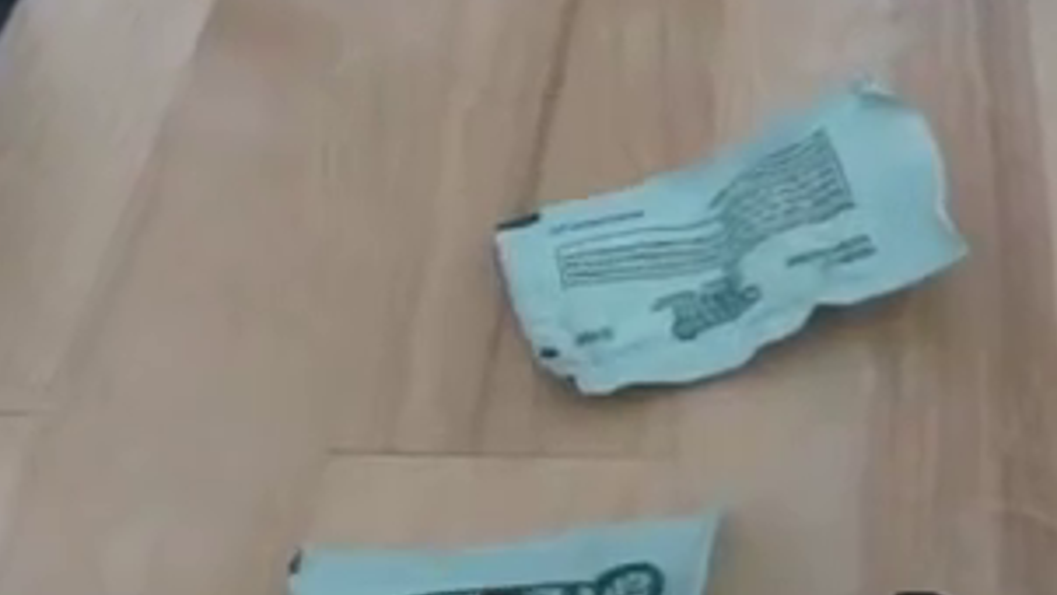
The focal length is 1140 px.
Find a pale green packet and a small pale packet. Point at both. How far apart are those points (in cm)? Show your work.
Pale green packet: pixel (607, 579), depth ≈ 13.3 cm
Small pale packet: pixel (670, 274), depth ≈ 15.3 cm
Difference across the image ≈ 3.9 cm
Depth difference = 15.3 − 13.3 = 2.0 cm
Total distance = √(difference across the image² + depth difference²) = √(3.9² + 2.0²) = 4.4 cm
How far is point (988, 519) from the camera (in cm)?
13.0
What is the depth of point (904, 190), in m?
0.145
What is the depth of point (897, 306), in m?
0.146
